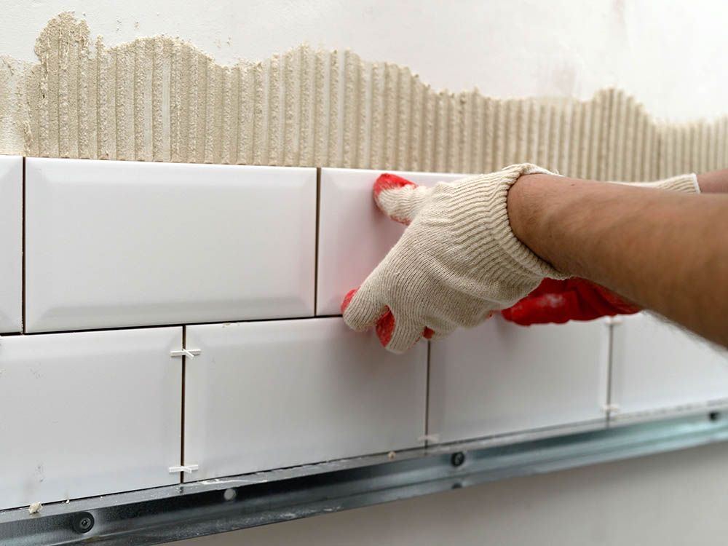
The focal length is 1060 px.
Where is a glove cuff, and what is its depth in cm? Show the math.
Pixel: (498, 236)
Endpoints: (480, 175), (517, 300)
Size in the image = √((517 − 480)² + (300 − 175)²) = 130 px
Real size ≈ 7.7 cm
Depth = focal length × real size ÷ size in the image = 1060 × 7.7 ÷ 130 = 62.8 cm
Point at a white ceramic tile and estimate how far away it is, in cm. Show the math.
Pixel: (165, 243)
Endpoints: (28, 245), (314, 241)
Size in the image = √((314 − 28)² + (245 − 241)²) = 286 px
Real size ≈ 18.6 cm
Depth = focal length × real size ÷ size in the image = 1060 × 18.6 ÷ 286 = 68.9 cm
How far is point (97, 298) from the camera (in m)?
0.67
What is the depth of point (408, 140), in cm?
78.0
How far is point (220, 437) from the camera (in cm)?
71.4
